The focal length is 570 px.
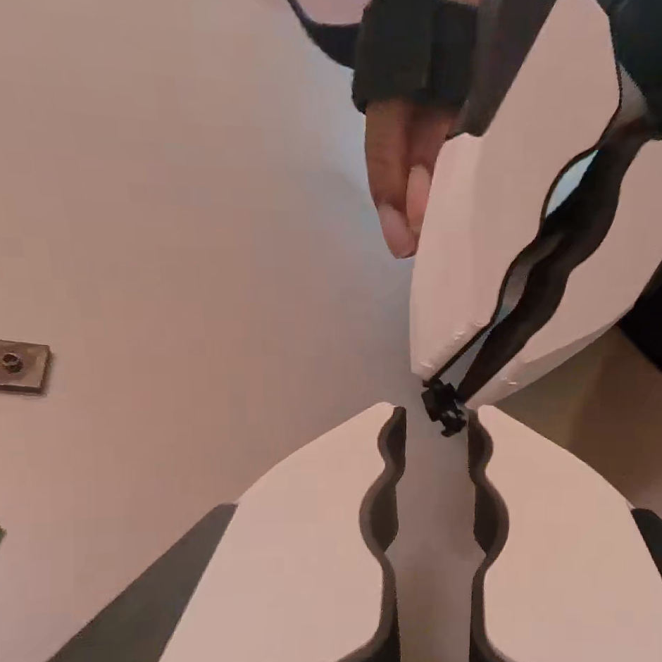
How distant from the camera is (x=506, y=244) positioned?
0.135 meters

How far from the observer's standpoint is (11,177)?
244 mm

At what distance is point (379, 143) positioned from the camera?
17.1 centimetres

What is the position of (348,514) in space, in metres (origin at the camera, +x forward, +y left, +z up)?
(0.089, -0.003, -0.030)

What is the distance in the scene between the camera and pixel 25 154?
0.834 ft

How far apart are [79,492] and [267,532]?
100mm

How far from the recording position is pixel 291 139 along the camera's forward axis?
0.309 m

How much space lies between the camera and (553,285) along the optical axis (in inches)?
5.74

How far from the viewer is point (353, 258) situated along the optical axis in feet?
0.863

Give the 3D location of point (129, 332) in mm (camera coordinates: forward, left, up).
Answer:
(209, 64, -4)

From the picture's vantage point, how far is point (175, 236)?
0.245 m

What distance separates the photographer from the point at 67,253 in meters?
0.226

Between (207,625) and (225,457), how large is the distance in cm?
11.4

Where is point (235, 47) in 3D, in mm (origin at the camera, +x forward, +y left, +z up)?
(351, 43, 140)
